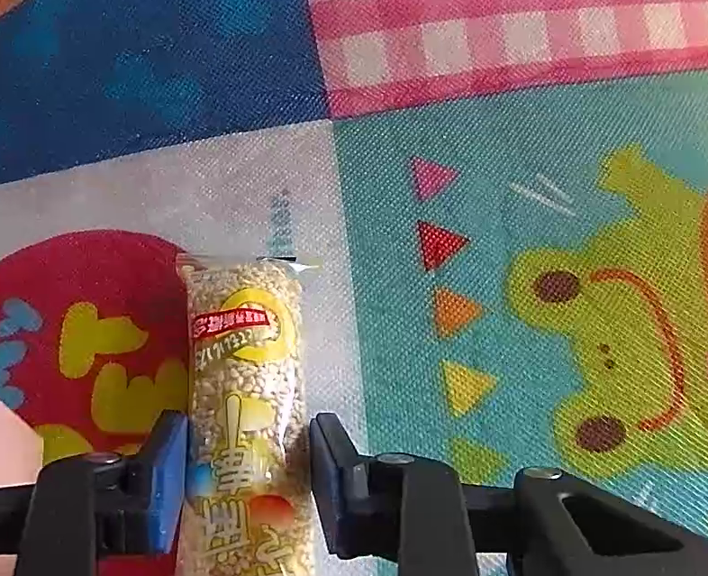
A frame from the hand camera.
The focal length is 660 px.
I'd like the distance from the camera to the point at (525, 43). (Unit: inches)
9 in

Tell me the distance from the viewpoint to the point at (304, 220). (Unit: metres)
0.21 m

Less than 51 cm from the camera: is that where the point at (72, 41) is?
yes

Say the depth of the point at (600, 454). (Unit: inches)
7 in

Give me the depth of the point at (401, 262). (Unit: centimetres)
20 cm

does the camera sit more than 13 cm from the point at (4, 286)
yes

